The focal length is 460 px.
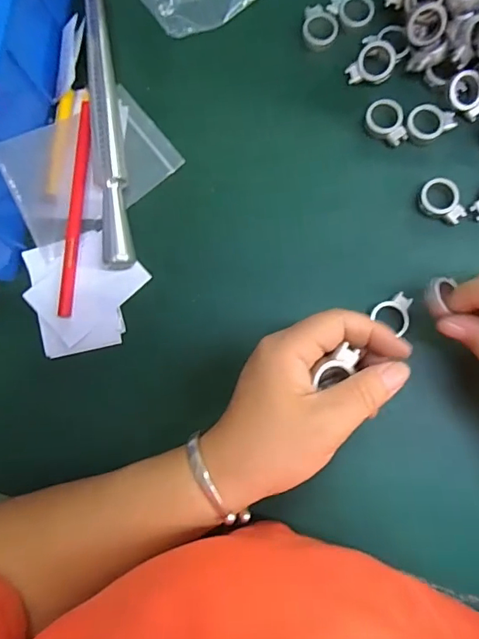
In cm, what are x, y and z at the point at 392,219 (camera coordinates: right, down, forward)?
(11.0, -7.2, 32.8)

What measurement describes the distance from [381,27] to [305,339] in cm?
25.5

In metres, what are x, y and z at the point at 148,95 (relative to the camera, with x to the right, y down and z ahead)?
(-0.068, -0.167, 0.343)

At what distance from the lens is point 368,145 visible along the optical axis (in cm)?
33.0

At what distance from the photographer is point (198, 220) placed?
1.098ft

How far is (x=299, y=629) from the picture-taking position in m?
0.18

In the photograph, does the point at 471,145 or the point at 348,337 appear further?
the point at 471,145

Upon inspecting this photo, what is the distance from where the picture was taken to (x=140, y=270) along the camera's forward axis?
330 mm

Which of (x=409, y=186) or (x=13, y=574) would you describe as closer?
(x=13, y=574)

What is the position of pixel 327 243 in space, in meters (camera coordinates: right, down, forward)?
(0.064, -0.056, 0.335)

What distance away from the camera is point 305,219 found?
335 mm

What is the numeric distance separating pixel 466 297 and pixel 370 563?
160mm

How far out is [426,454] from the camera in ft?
1.03

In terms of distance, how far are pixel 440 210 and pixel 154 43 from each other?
24.4 centimetres

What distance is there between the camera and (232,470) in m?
0.23

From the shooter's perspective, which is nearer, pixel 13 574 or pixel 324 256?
pixel 13 574

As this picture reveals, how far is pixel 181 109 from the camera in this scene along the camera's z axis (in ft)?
1.12

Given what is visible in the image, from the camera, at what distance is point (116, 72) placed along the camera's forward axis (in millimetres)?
343

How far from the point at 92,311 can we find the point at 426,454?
0.25 m

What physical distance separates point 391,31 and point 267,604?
0.37m

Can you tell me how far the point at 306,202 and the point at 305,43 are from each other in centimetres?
12.1
